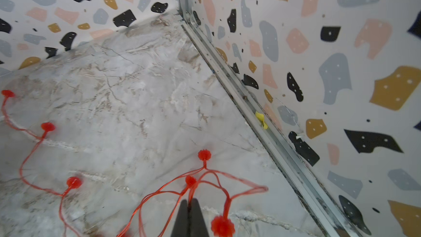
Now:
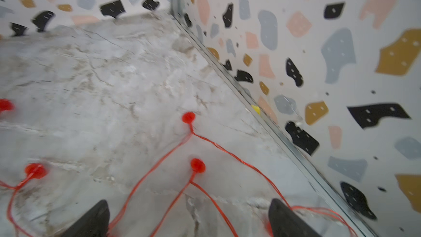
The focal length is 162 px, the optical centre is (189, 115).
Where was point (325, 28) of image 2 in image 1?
[322, 49]
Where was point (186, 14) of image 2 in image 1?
[194, 12]
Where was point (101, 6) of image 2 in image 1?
[114, 19]
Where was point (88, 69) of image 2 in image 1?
[106, 88]
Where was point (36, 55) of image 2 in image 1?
[66, 77]
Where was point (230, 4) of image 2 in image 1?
[234, 10]
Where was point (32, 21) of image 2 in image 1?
[60, 42]
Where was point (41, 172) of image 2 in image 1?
[77, 184]
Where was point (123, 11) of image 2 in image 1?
[134, 19]
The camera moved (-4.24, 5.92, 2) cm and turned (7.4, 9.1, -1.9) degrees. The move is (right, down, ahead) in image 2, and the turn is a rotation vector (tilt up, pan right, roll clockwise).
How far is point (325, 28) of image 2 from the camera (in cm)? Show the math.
Match in image 1: (322, 49)
Lens distortion: small, but non-square pixels can throw off triangulation
Depth by eye: about 19.9 cm
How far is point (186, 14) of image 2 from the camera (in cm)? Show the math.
Match in image 1: (194, 12)
Lens distortion: small, but non-square pixels can throw off triangulation
Depth by eye: about 46.2 cm
